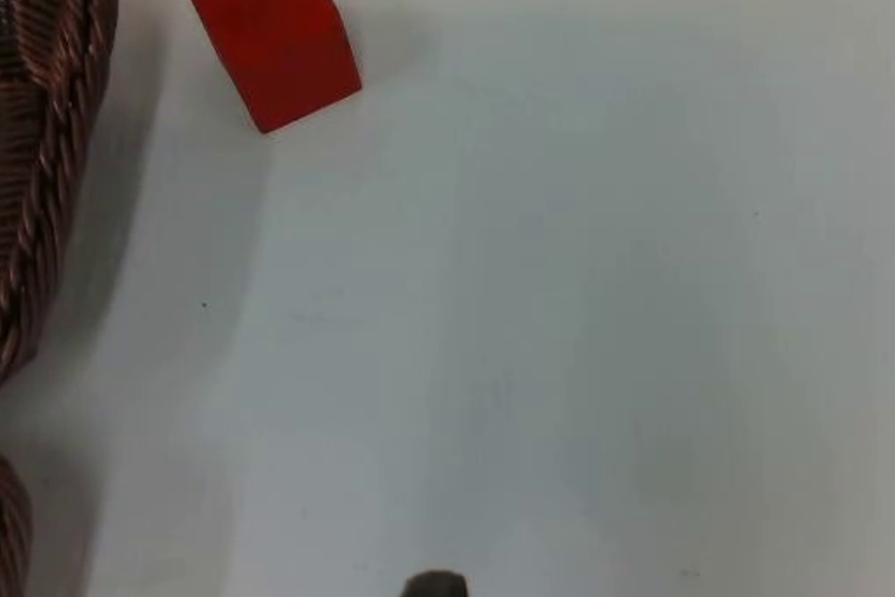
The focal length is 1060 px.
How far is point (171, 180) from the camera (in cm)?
44.8
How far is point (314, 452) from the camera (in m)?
0.406
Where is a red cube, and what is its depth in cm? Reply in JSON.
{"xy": [273, 30], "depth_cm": 41.5}
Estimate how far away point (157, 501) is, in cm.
40.1
